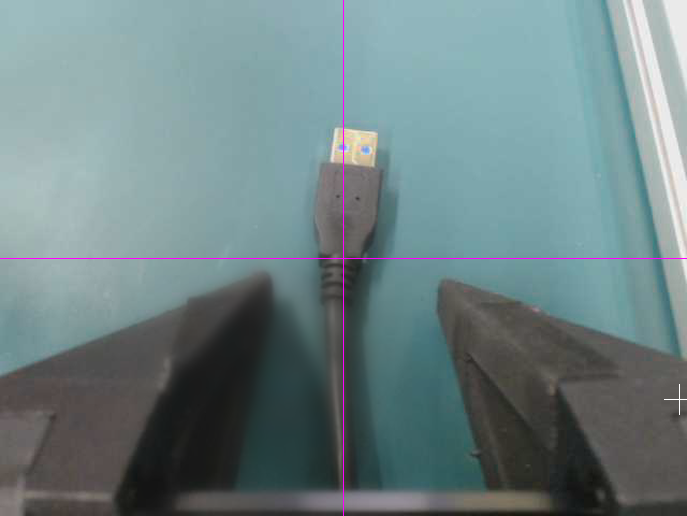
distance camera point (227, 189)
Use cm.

16.1cm

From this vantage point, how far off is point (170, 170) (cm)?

16.2cm

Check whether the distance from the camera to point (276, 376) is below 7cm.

no

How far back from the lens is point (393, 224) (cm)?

16.0cm

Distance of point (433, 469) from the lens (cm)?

14.4cm

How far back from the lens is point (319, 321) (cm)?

15.9cm

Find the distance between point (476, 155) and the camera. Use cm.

17.0cm

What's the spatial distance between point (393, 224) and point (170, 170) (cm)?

5.3cm

